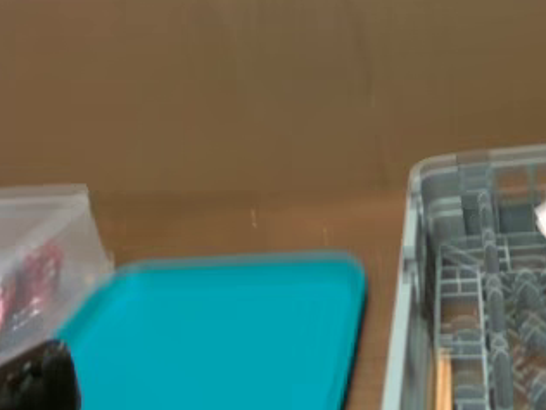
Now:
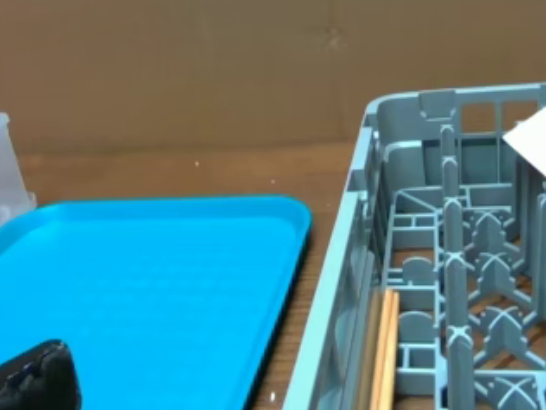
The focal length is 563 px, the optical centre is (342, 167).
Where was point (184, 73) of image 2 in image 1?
[237, 136]
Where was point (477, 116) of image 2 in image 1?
[512, 178]
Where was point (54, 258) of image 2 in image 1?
[139, 320]
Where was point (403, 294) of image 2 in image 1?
[454, 359]
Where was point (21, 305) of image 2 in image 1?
[118, 367]
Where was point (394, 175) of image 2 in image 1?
[439, 236]
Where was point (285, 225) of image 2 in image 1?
[343, 283]
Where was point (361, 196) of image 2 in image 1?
[414, 279]
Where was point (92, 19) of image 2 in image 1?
[153, 93]
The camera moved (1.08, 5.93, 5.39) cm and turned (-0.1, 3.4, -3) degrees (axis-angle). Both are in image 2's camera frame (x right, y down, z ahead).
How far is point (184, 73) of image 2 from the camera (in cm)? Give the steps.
Same point in image 1: (237, 136)
Lens distortion: small
Corrected for the turn = (237, 136) rotated by (0.1, -3.4, 3) degrees = (204, 128)
Shift in y = 128 - 73 = 55 px
Pixels from centre = 128 - 167 = -39 px
Depth = (focal length × move down - pixels from centre × move ahead) / shift = (563 × 5.93 - (-39) × 5.39) / 55 = (3338.59 - (-210.21)) / 55 = 3548.8 / 55 = 64.5 cm
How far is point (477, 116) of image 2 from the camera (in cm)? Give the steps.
Same point in image 1: (512, 178)
Lens distortion: small
Corrected for the turn = (512, 178) rotated by (0.1, -3.4, 3) degrees = (475, 185)
Shift in y = 185 - 116 = 69 px
Pixels from centre = 185 - 167 = 18 px
Depth = (focal length × move down - pixels from centre × move ahead) / shift = (563 × 5.93 - 18 × 5.39) / 69 = (3338.59 - 97.02) / 69 = 3241.57 / 69 = 47.0 cm
